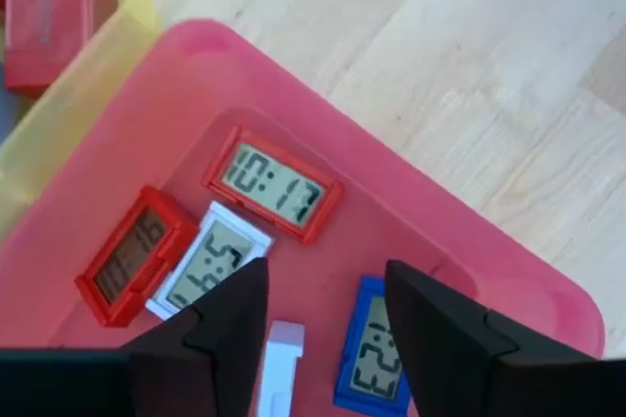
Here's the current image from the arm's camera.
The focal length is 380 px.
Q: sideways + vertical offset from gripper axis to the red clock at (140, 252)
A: Shift 8.3 cm left and 2.8 cm down.
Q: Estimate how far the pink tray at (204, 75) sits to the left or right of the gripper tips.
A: Estimate: 4.8 cm left.
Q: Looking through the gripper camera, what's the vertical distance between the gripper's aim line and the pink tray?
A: 5.3 cm up in the tool frame.
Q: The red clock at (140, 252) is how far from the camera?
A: Somewhere near 18.5 cm.
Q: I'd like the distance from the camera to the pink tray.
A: Maybe 16.9 cm.
